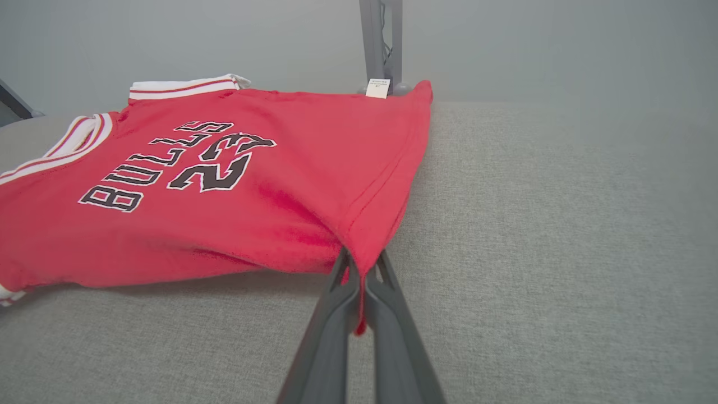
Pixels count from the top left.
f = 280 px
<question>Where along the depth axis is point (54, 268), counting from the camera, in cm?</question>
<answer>18.2 centimetres</answer>
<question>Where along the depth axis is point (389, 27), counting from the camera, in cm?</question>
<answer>47.5 centimetres</answer>
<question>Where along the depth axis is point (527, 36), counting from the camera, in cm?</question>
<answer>43.9 centimetres</answer>
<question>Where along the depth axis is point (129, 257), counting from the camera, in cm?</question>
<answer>17.4 centimetres</answer>
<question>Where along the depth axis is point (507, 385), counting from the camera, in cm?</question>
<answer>13.0 centimetres</answer>
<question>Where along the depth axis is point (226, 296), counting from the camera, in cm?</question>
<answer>16.9 centimetres</answer>
